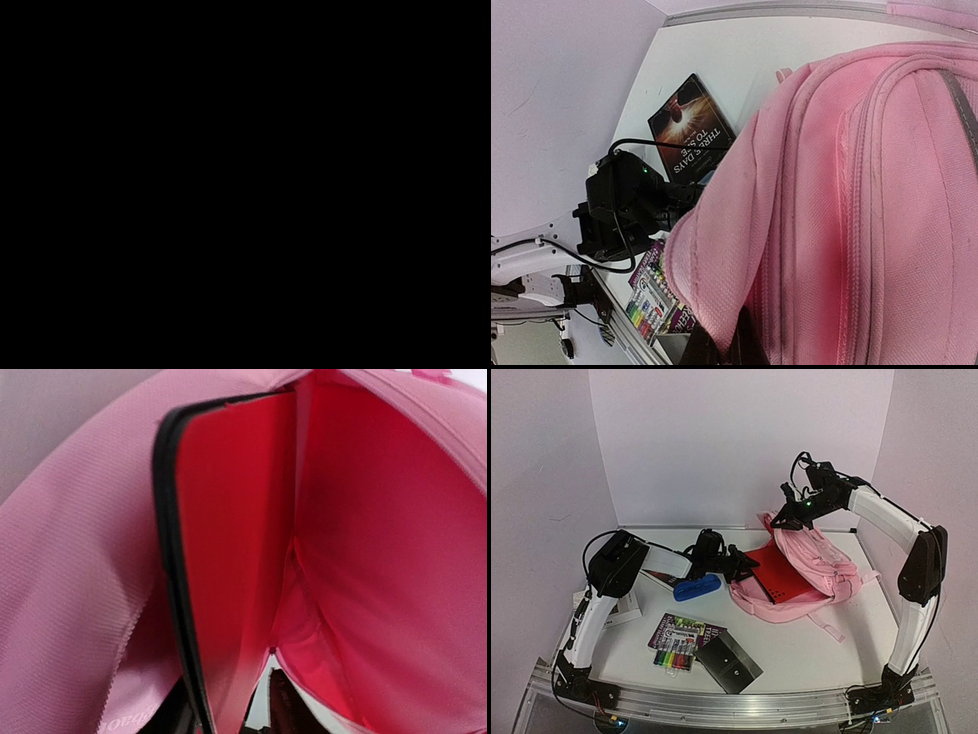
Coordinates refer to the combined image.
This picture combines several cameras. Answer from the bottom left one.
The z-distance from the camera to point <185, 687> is 3 in.
